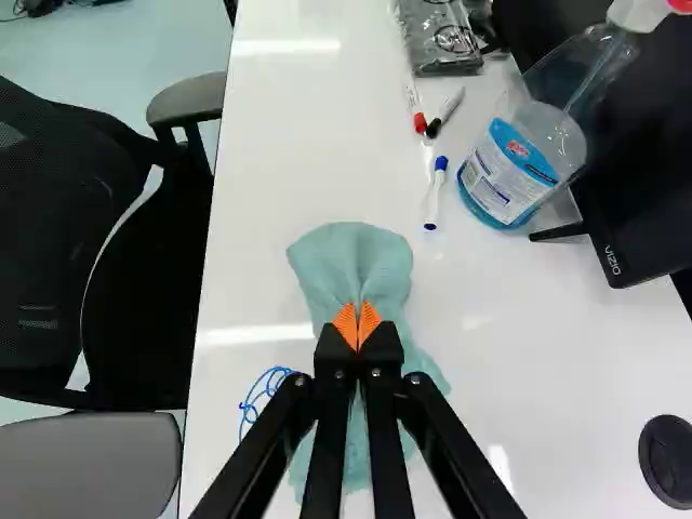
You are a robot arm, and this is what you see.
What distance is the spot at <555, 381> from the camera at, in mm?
280 mm.
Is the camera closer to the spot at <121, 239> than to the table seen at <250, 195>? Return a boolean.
false
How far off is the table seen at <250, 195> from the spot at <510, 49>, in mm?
It comes to 494 mm.
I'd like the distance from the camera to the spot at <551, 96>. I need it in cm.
Estimated at 21.9 cm.
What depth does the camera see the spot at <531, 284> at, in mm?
I'd estimate 320 mm.
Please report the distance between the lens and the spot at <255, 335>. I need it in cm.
I'd estimate 29.3 cm.
